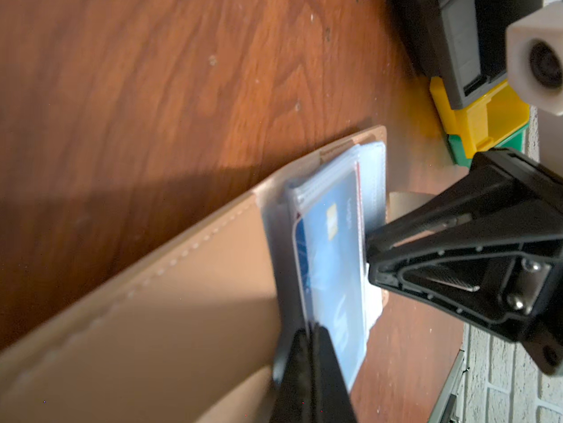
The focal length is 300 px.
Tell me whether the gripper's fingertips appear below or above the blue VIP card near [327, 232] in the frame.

In the frame, the gripper's fingertips are below the blue VIP card near [327, 232].

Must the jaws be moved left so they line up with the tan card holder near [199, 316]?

yes

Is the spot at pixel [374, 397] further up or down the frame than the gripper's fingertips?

The spot at pixel [374, 397] is further down in the frame.

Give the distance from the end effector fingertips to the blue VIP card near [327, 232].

About 36 millimeters straight-line.

